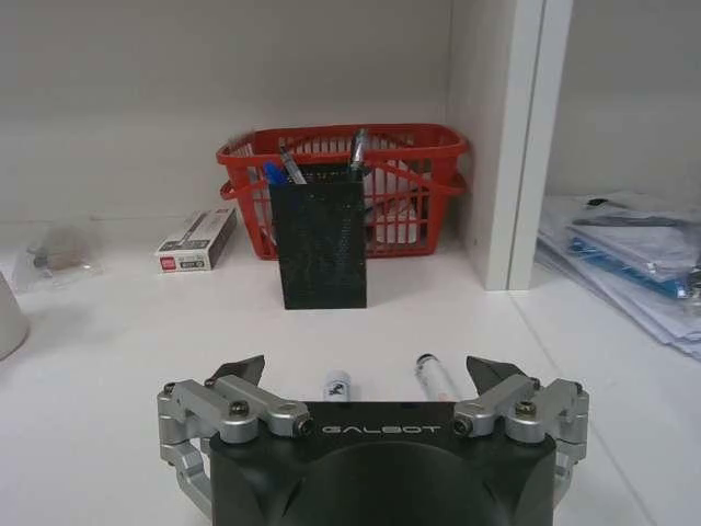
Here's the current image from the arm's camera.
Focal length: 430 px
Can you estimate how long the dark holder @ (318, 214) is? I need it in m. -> 0.13 m
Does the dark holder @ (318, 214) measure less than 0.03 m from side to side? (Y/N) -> N
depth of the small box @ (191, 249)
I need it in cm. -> 45 cm
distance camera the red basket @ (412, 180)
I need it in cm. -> 39 cm
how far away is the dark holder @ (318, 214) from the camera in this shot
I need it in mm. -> 330 mm
